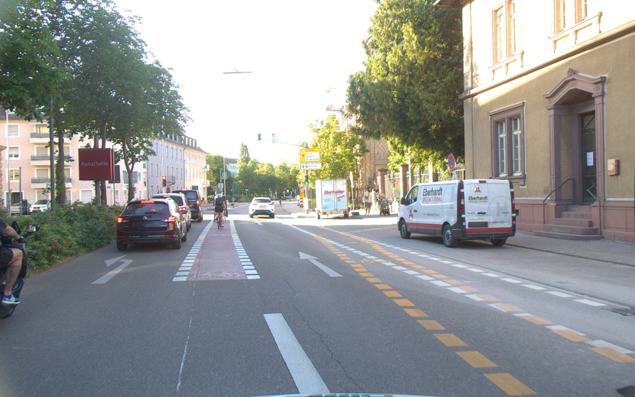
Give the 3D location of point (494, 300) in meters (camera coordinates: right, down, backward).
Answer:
(2.59, 1.51, -8.07)

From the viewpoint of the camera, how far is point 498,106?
22.2 meters

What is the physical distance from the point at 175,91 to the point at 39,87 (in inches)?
505

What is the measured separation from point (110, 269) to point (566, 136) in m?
15.1

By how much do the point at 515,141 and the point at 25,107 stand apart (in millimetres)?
17231

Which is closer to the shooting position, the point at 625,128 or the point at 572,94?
the point at 625,128

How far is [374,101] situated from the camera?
2528cm

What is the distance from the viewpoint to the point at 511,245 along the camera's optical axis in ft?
53.4

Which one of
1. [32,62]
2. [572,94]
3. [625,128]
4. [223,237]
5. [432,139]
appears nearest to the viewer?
[32,62]

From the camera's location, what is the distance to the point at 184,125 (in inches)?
1236

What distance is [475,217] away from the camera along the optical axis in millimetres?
15471

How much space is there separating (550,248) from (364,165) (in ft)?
106

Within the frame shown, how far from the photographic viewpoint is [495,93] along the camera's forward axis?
22.4m

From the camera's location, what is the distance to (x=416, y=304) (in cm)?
783

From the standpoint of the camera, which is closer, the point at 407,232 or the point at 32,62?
the point at 32,62

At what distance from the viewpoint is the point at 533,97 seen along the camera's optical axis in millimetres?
19713

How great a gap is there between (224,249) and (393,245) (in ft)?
17.3

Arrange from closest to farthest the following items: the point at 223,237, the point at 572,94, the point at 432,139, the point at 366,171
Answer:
1. the point at 572,94
2. the point at 223,237
3. the point at 432,139
4. the point at 366,171

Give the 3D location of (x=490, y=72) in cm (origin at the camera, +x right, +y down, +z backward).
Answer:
(716, -496, -2275)

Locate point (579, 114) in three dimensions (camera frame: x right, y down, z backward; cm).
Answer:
(876, -264, -1822)

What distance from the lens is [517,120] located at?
2095 cm

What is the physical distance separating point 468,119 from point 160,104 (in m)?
14.5
